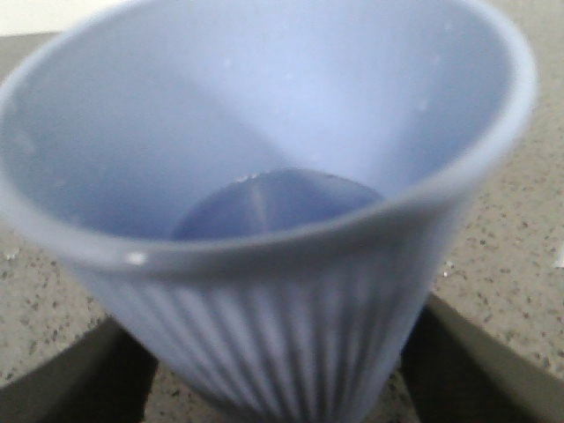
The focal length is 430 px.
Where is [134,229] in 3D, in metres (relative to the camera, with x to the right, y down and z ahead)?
(-0.035, 0.006, 0.100)

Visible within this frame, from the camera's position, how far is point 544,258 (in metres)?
0.165

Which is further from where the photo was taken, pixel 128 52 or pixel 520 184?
pixel 520 184

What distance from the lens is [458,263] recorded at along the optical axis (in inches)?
6.61

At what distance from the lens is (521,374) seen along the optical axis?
0.075 metres

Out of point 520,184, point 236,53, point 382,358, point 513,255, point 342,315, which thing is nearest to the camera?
point 342,315

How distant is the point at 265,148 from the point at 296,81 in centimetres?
2.2

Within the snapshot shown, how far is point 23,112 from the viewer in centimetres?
7.0

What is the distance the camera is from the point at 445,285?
0.529 ft

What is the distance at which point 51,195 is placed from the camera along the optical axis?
72 millimetres

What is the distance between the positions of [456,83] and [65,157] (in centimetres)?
7.2

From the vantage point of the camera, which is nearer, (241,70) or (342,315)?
(342,315)

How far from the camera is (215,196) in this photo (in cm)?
12.8

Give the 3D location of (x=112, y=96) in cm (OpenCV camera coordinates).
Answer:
(-3.7, -2.2, 9.2)

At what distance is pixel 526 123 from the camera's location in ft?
0.736

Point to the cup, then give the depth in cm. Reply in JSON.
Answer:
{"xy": [264, 133], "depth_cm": 12.7}

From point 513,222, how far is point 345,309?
146 mm

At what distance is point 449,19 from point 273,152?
6.4 centimetres
